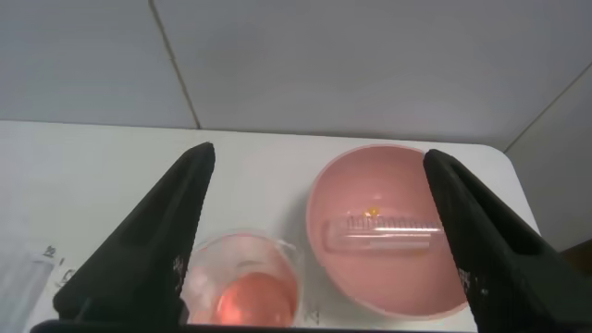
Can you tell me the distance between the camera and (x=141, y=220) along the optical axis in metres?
0.077

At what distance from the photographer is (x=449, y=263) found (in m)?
0.260

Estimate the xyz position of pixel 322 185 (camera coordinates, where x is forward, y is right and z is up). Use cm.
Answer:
(26.6, 2.5, -1.4)

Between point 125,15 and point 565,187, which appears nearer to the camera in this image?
point 125,15

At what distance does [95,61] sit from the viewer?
0.306 m

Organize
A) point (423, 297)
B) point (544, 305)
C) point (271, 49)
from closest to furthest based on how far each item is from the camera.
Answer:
point (544, 305) → point (423, 297) → point (271, 49)

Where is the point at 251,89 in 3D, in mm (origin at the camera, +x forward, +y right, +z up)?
(326, -46, 87)

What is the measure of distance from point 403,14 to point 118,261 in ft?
0.884

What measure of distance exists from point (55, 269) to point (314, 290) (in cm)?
25.2

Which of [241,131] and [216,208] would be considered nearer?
[216,208]

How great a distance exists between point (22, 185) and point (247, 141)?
0.262 metres

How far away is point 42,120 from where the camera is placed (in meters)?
0.387

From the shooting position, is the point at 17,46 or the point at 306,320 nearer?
the point at 306,320

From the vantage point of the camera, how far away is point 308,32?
267mm

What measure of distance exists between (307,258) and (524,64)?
0.278m

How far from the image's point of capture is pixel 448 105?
332 mm

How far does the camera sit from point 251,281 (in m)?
0.278

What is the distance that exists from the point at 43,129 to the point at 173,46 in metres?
0.244

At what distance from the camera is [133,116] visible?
14.63 inches

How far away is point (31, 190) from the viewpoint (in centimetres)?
33.8

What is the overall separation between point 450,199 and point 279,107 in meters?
0.272

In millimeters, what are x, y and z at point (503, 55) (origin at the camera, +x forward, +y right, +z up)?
(276, 195, 106)

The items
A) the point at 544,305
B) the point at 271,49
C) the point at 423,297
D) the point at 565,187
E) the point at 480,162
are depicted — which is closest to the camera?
the point at 544,305
